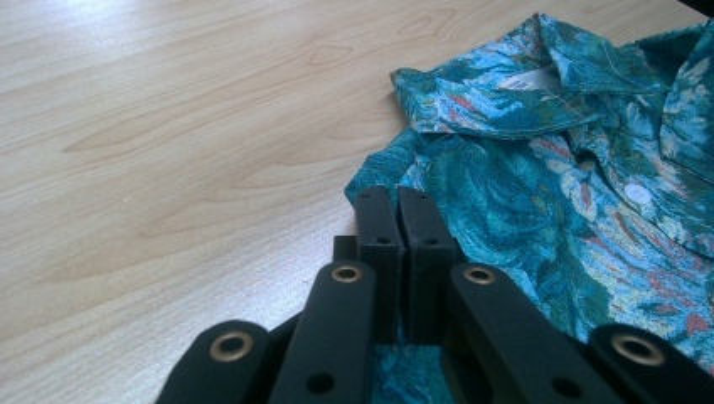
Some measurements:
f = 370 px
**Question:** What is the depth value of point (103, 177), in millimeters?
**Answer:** 151 mm.

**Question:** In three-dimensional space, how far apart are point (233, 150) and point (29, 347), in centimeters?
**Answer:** 10.0 cm.

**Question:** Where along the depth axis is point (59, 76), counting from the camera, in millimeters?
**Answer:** 176 mm.

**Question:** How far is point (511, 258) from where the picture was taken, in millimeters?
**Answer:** 133 mm.

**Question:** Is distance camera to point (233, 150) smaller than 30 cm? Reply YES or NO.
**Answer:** YES.

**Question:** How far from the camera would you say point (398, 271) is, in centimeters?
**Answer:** 8.2 cm.

